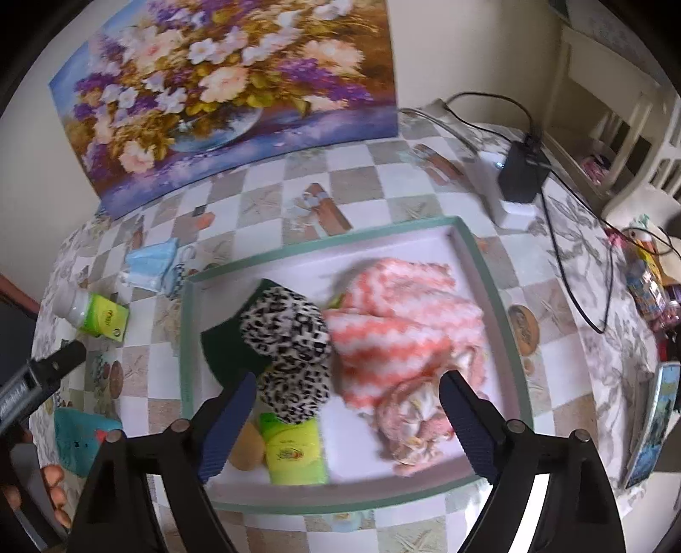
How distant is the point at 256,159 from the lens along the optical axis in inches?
14.17

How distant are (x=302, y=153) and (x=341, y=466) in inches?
15.90

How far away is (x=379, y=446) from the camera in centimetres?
19.1

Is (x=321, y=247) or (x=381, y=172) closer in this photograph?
(x=321, y=247)

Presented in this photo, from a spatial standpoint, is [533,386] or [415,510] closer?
[415,510]

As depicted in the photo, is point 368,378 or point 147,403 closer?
point 368,378

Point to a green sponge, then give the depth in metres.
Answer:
(226, 349), 0.206 metres

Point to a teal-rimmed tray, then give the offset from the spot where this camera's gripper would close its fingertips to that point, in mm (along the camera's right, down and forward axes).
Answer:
[184, 349], offset (-160, 13, 91)

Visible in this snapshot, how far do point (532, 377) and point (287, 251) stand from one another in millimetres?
271

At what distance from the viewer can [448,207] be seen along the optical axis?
278 mm

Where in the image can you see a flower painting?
(221, 85)

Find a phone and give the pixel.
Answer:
(651,426)

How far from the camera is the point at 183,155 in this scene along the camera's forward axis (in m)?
0.325

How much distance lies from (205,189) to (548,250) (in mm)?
503

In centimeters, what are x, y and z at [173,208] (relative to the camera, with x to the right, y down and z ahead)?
(-28.7, -15.2, 34.9)

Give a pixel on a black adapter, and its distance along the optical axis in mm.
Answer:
[522,175], 201 mm

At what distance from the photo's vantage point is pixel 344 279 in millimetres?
253

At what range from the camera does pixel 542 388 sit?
0.625ft

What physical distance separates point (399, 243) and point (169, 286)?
28.9 centimetres

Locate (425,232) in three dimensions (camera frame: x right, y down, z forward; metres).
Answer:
(0.082, -0.069, 0.252)

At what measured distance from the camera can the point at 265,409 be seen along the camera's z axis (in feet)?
0.695

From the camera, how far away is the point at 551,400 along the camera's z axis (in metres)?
0.184

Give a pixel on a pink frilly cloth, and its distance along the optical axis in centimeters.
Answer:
(413,421), 15.4 centimeters
